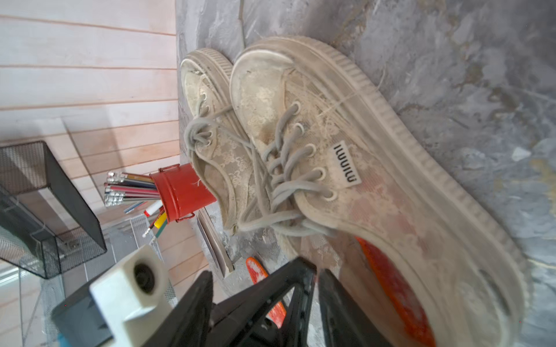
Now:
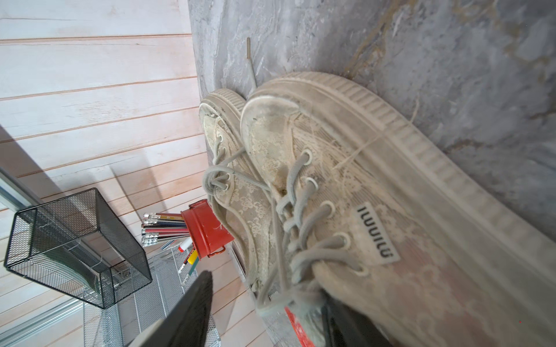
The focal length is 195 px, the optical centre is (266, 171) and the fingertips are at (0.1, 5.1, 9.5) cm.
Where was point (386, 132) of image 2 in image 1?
[360, 92]
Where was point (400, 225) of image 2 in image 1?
[365, 158]
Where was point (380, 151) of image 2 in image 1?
[356, 105]
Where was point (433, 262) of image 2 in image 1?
[384, 182]
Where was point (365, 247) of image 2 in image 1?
[336, 176]
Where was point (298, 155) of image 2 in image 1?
[288, 106]
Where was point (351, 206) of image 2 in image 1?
[329, 146]
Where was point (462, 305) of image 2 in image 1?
[398, 208]
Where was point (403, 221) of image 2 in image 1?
[367, 155]
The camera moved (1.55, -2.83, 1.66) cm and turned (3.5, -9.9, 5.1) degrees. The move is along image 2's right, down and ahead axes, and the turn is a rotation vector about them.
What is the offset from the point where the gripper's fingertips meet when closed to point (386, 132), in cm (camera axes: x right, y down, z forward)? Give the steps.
In image 1: (360, 92)
Lens distortion: small
Corrected for the turn = (360, 92) rotated by (-3.5, 9.9, -5.1) degrees = (395, 88)
Shift in y = 88 - 132 = -44 px
Pixels from centre = 88 - 171 = -83 px
Depth = (focal length · move down - pixels from centre · move ahead) / shift = (195 · (-2.83) - (-83) · 1.66) / (-44) = (-551.85 - (-137.78)) / (-44) = -414.07 / (-44) = 9.4 cm
Right of the camera ≈ 5.8 cm
Down from the camera ≈ -1.7 cm
From the fingertips = (right, down, depth) - fingertips = (5.8, -1.7, 9.4) - (0.1, 5.1, 9.5) = (5.7, -6.8, -0.1) cm
Would the fingertips close on that exact spot? no
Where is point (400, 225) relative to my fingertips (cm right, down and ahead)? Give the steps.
In image 1: (365, 158)
Lens distortion: small
Corrected for the turn = (365, 158) rotated by (-3.5, 9.9, -5.1) degrees = (410, 158)
Shift in y = 158 - 225 = -67 px
Pixels from centre = 158 - 171 = -13 px
Depth = (focal length · move down - pixels from centre · move ahead) / shift = (195 · (-2.83) - (-13) · 1.66) / (-67) = (-551.85 - (-21.58)) / (-67) = -530.27 / (-67) = 7.9 cm
Right of the camera = (x - centre x) · depth / focal length = (400 - 266) · 7.9 / 195 = 5.4 cm
Down from the camera = (y - centre y) · depth / focal length = (225 - 171) · 7.9 / 195 = 2.2 cm
From the fingertips = (right, down, depth) - fingertips = (5.4, 2.2, 7.9) - (0.1, 5.1, 9.5) = (5.3, -2.9, -1.6) cm
Would the fingertips close on that exact spot? no
